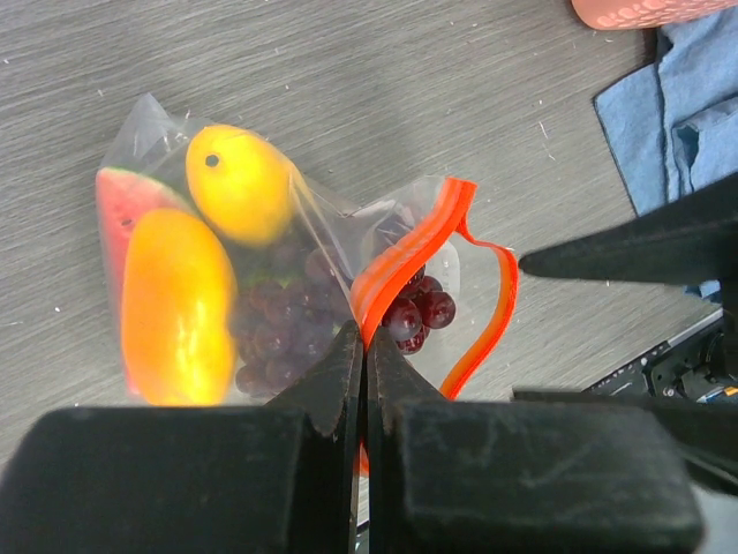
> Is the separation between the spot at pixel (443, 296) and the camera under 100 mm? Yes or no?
No.
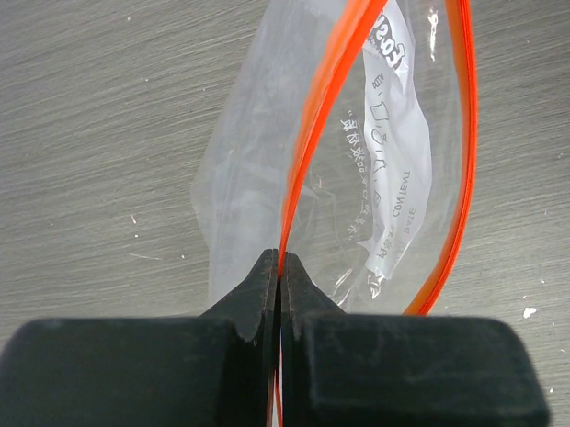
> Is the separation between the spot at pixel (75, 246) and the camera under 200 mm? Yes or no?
No.
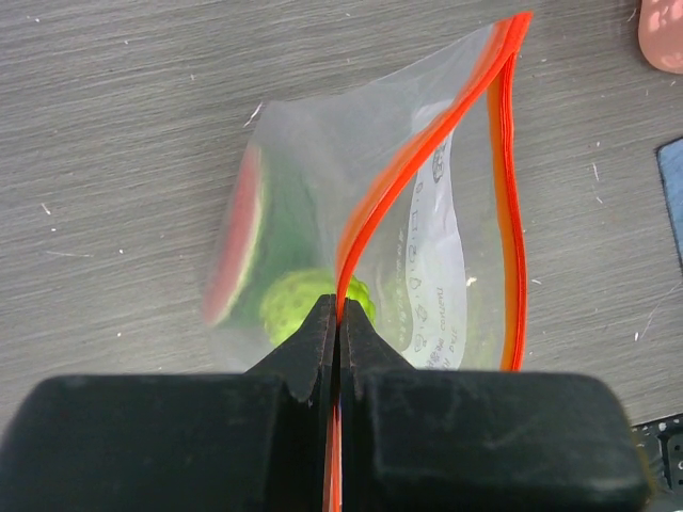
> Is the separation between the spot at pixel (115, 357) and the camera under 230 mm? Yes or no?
No.
